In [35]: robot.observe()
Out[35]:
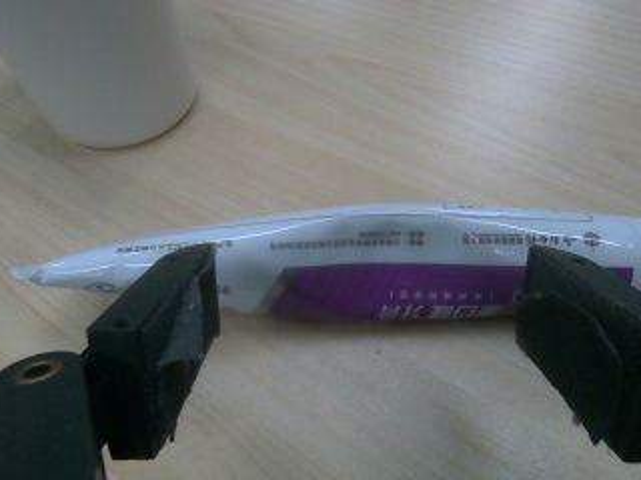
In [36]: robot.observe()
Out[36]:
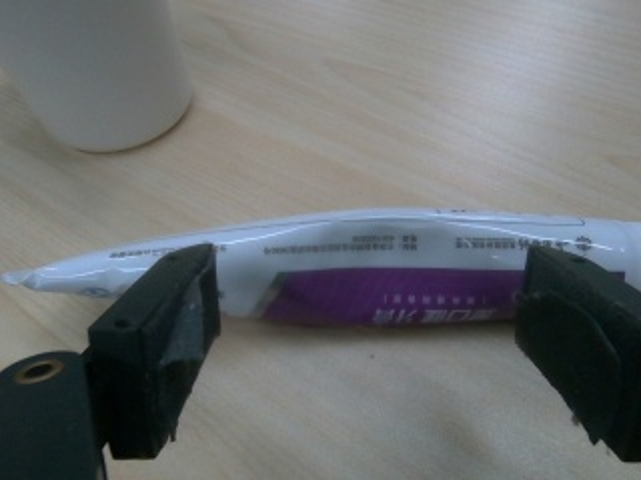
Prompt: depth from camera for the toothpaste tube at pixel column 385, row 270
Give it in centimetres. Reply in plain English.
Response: Approximately 13.0 cm.

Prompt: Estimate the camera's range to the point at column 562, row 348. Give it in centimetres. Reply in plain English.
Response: The point at column 562, row 348 sits about 8.0 cm away.

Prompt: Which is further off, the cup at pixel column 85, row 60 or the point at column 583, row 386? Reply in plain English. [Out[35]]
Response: The cup at pixel column 85, row 60 sits farther back.

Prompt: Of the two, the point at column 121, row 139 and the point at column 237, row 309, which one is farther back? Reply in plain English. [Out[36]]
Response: It's the point at column 121, row 139.

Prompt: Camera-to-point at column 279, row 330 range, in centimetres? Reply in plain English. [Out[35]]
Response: Estimated at 14.4 cm.

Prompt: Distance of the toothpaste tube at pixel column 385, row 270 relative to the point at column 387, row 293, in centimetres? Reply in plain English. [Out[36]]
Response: Around 0.7 cm, point to point.

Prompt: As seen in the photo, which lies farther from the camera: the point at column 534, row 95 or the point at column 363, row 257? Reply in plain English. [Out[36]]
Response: The point at column 534, row 95, I'd say.

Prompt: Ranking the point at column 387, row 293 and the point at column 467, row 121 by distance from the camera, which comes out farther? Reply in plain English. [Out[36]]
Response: The point at column 467, row 121, I'd say.

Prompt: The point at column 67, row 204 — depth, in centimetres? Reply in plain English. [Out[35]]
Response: Somewhere near 18.2 cm.

